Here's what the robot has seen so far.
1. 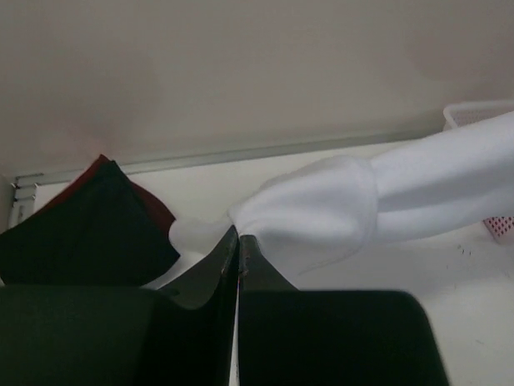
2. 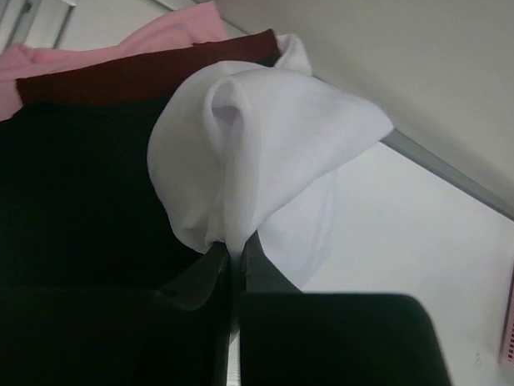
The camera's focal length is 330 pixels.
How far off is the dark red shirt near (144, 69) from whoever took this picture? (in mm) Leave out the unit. 241
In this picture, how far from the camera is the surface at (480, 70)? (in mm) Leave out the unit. 319
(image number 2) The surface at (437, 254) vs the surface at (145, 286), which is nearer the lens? surface at (145, 286)
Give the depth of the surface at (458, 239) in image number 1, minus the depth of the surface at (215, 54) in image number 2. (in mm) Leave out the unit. 410
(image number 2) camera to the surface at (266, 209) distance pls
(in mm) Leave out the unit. 148
